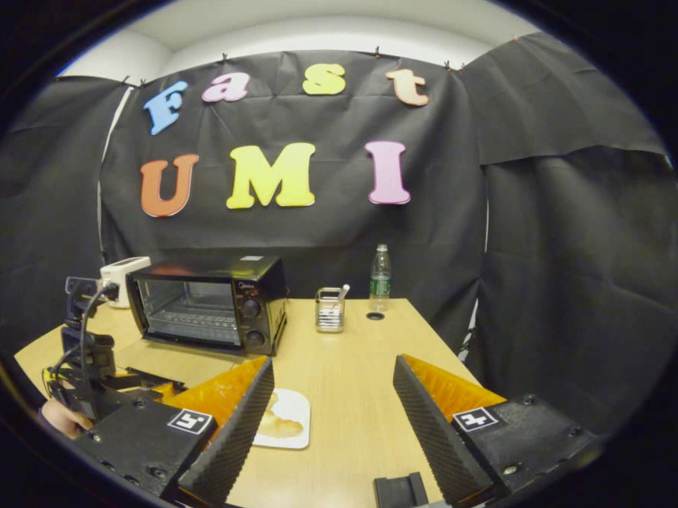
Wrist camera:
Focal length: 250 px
Query: What's the depth of the oven at (207, 303) in this frame?
a) 425 mm
b) 851 mm
c) 1204 mm
d) 601 mm
Result: d
Query: I'm trying to figure out if the pastry at (278, 425) or point (341, 316) is closer to the camera. Which?
a) point (341, 316)
b) the pastry at (278, 425)
Result: b
Query: Guess how far point (274, 167) is from the lens.
a) 913 mm
b) 510 mm
c) 1633 mm
d) 285 mm
Result: a
Query: What distance is point (529, 294) from the camera at?
a) 654 mm
b) 327 mm
c) 1308 mm
d) 163 mm
Result: a
Query: Tell me the distance from the camera to point (489, 207).
a) 875 mm
b) 420 mm
Result: a
Query: please estimate depth for point (369, 237)
a) 155 mm
b) 936 mm
c) 283 mm
d) 514 mm
Result: b
Query: Give me the direct distance from the pastry at (278, 425) to the oven at (207, 303).
a) 472 mm
b) 1006 mm
c) 689 mm
Result: a
Query: please estimate depth for point (395, 142)
a) 904 mm
b) 418 mm
Result: a
